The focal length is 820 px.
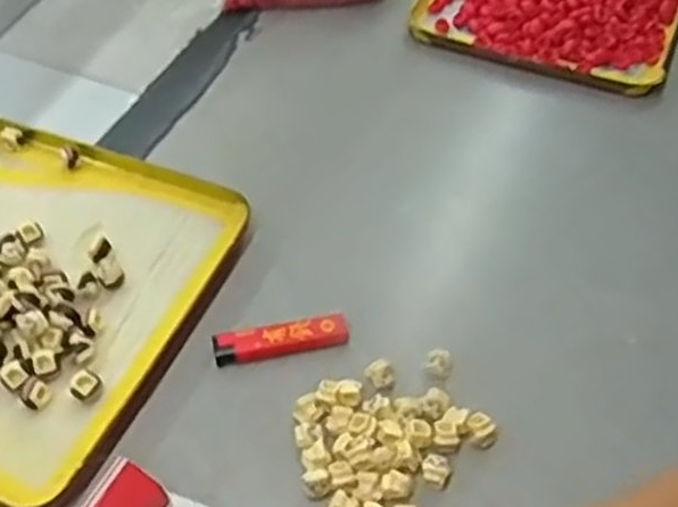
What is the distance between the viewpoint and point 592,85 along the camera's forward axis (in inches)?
24.97

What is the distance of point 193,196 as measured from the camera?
0.54 metres

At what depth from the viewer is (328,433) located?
1.444 feet

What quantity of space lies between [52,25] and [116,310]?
31.5 centimetres

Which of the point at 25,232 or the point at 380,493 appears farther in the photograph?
the point at 25,232

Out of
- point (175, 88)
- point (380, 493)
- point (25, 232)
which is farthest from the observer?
point (175, 88)

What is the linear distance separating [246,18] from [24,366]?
0.36 meters

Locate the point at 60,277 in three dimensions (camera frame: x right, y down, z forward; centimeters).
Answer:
(-16.9, 1.5, 48.7)

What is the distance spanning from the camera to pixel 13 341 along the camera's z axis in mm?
457

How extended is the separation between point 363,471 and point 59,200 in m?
0.28

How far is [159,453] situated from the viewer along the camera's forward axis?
0.43 m

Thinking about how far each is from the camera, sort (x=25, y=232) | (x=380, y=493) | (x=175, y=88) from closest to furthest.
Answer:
1. (x=380, y=493)
2. (x=25, y=232)
3. (x=175, y=88)

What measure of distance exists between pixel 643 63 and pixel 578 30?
2.15 inches

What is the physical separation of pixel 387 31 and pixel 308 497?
0.40 metres

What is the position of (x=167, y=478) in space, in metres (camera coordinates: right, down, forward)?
(-0.090, 0.117, 0.421)

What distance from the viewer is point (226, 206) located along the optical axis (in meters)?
0.54

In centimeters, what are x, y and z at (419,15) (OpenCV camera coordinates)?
(6.4, -19.4, 67.9)

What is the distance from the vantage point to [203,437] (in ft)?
1.45

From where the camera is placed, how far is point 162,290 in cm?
49.8

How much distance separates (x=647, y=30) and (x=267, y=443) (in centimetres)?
44.8

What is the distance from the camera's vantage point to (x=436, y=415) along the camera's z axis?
17.72 inches

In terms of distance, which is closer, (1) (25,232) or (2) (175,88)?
(1) (25,232)
